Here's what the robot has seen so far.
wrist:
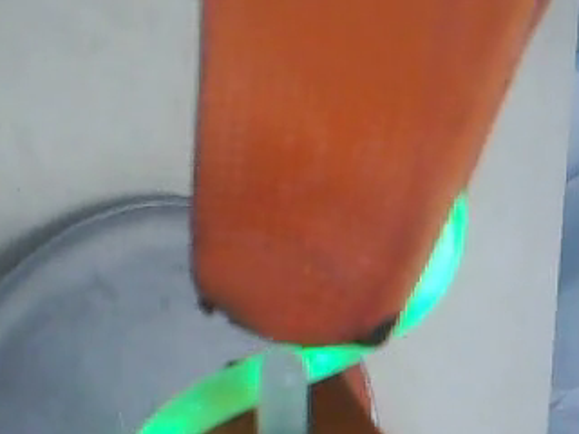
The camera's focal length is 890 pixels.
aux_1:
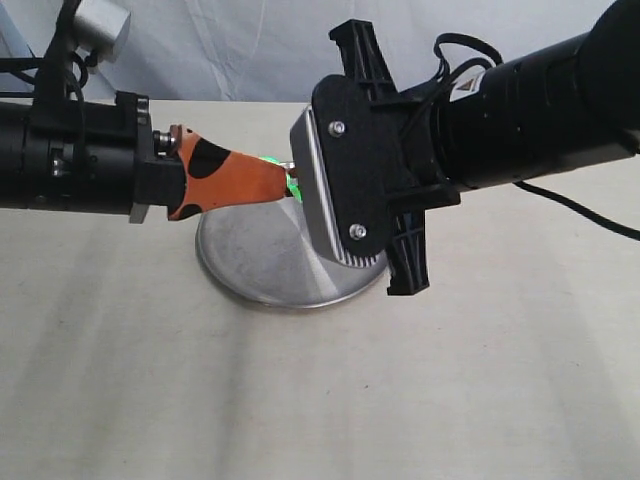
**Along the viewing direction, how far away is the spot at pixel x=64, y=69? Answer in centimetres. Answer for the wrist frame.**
I'd estimate 37.6 cm.

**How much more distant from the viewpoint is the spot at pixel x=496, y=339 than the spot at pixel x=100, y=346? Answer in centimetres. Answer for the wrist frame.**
20.9 cm more distance.

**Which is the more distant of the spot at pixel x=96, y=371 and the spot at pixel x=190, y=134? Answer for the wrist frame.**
the spot at pixel x=190, y=134

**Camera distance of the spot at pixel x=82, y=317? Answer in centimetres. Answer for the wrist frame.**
That's 36.0 cm.

